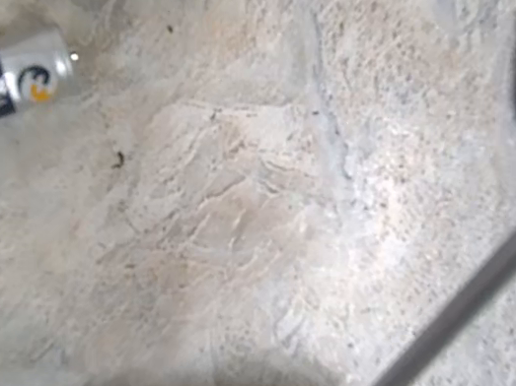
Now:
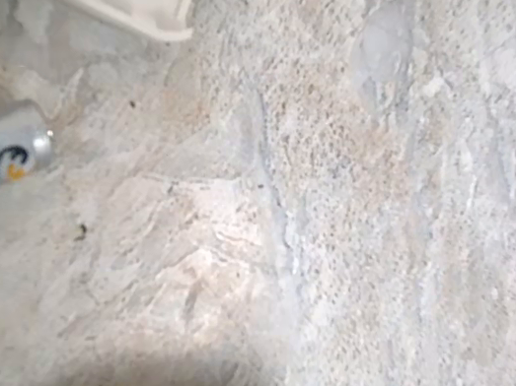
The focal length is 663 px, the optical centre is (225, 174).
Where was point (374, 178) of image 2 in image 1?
[453, 104]
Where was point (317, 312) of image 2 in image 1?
[383, 250]
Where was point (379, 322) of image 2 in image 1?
[460, 262]
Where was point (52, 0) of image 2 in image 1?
out of view
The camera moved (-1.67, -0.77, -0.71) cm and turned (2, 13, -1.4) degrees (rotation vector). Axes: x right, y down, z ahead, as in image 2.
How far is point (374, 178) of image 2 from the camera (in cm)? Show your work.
In image 1: (453, 104)
Lens distortion: small
With the camera's turn undone = (453, 104) rotated by (-2, -13, 1.4) degrees = (295, 134)
Disparity in x = 295 - 374 = -79 px
Pixels from centre = 295 - 225 = 70 px
Depth = (focal length * move right - pixels from centre * move ahead) / disparity = (663 * (-1.67) - 70 * (-0.71)) / (-79) = (-1107.21 - (-49.7)) / (-79) = -1057.51 / (-79) = 13.4 cm
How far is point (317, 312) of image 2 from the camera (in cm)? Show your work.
In image 1: (383, 250)
Lens distortion: small, but non-square pixels can throw off triangulation
Depth by eye: about 12.6 cm
